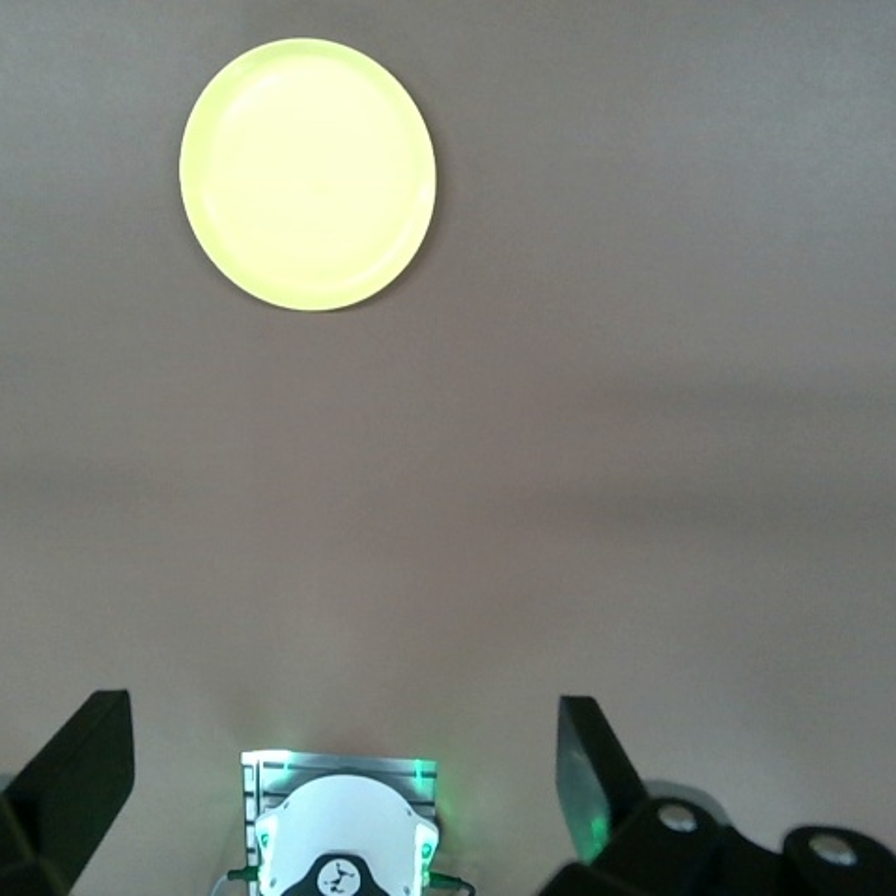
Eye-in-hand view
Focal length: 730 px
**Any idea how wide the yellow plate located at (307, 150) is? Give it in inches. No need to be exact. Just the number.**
7

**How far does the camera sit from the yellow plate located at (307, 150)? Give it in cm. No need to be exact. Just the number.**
53

